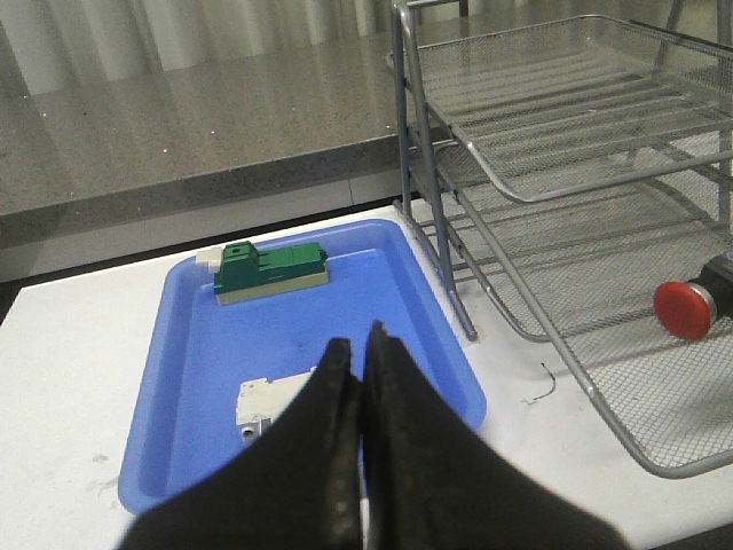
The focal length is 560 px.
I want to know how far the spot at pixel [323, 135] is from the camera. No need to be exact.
72 cm
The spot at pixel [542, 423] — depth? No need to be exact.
41 cm
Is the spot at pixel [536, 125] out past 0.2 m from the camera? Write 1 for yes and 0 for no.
1
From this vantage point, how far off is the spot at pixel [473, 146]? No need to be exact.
40 cm
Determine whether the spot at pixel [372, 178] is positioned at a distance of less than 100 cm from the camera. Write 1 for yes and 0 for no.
1
